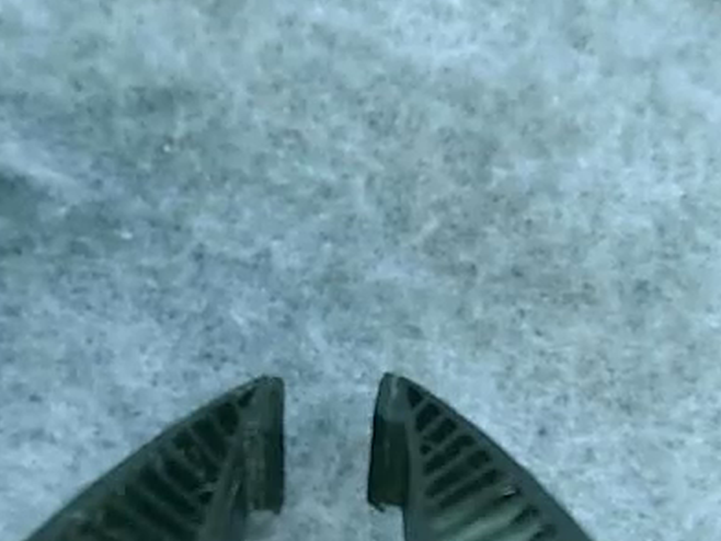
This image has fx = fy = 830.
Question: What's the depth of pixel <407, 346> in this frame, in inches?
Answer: About 5.0 inches.

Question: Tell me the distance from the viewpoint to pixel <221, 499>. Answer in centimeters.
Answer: 9.5 centimeters from the camera.

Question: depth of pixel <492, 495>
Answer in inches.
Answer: About 3.9 inches from the camera.

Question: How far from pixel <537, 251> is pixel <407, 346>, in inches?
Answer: They're about 1.0 inches apart.

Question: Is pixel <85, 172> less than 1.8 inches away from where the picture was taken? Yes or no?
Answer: no

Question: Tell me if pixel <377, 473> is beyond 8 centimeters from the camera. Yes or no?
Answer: yes

